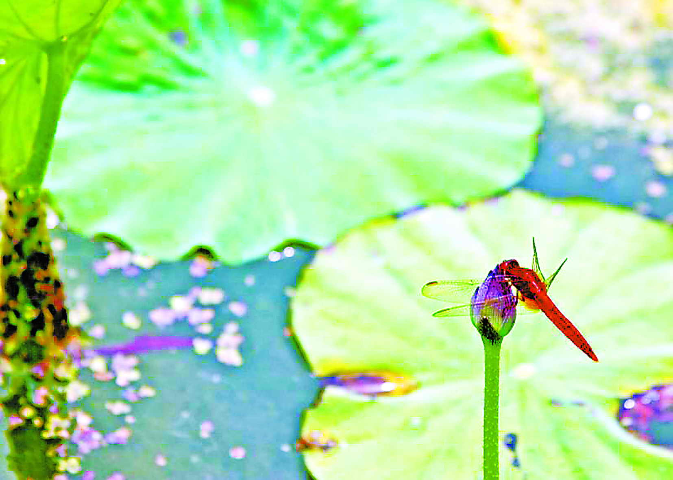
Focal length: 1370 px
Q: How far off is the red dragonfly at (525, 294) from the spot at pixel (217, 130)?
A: 15.4 cm
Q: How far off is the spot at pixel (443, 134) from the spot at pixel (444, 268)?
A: 6.6 cm
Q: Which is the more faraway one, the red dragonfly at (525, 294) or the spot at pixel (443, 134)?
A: the spot at pixel (443, 134)
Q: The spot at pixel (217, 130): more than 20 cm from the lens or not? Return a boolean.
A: true
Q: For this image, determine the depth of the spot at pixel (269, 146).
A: 46.0 cm
